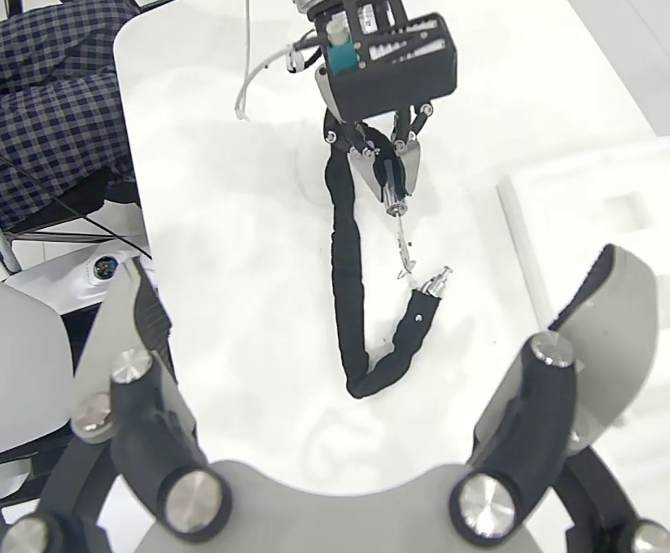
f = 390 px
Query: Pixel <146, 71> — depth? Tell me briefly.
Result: It's 20.8 in away.
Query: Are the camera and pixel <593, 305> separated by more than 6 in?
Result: No
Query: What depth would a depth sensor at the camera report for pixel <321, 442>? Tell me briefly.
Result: Its depth is about 16.4 in.
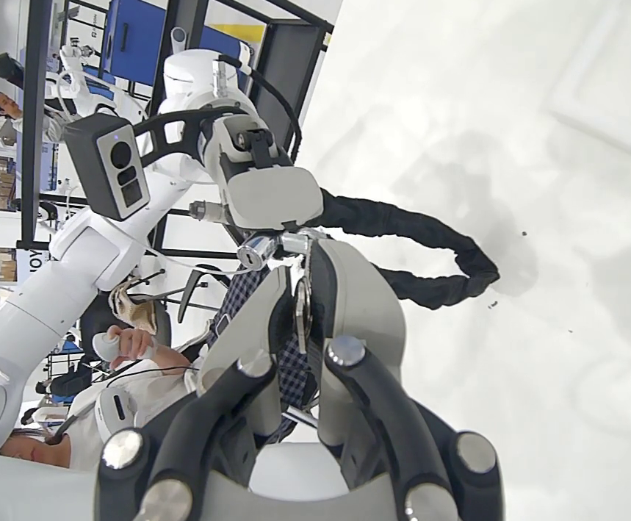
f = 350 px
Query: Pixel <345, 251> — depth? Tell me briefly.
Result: It's 4.7 in away.
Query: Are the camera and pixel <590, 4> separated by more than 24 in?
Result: No
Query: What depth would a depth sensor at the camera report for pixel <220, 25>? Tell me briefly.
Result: Its depth is about 94.8 in.
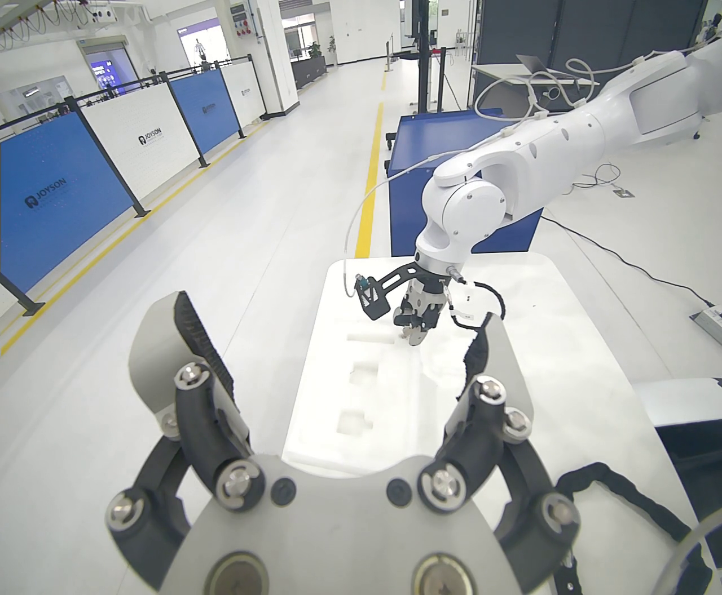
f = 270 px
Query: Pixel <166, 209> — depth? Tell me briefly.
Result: It's 113.6 in away.
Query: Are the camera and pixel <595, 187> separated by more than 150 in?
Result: No
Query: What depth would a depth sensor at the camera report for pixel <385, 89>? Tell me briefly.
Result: Its depth is about 211.8 in.
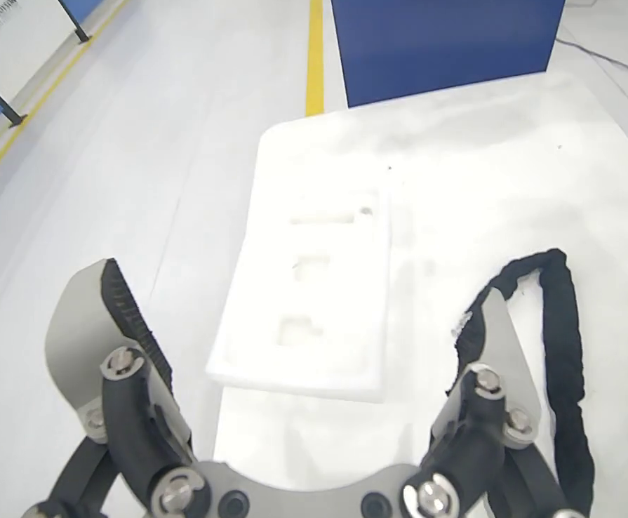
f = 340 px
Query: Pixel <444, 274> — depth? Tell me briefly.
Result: It's 16.9 in away.
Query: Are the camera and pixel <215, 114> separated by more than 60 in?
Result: Yes
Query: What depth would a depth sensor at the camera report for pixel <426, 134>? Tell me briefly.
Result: Its depth is about 23.2 in.
